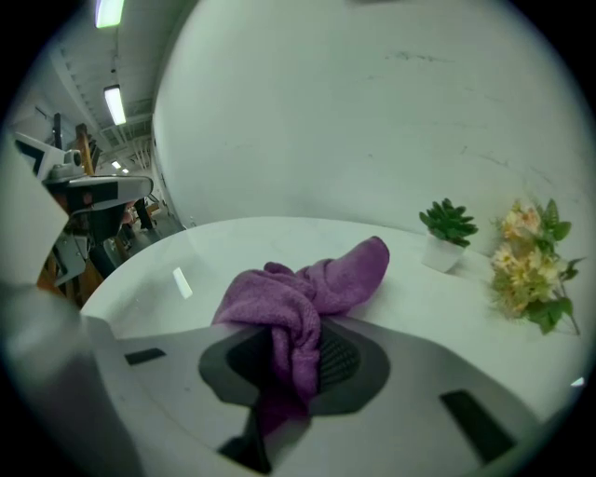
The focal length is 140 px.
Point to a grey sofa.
I don't see any grey sofa in this image.
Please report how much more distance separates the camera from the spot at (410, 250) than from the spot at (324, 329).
It's 0.101m farther away.
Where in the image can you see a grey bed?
I can't see the grey bed here.
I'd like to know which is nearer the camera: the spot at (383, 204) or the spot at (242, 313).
The spot at (242, 313) is closer.
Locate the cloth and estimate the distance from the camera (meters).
(307, 289), 0.103m
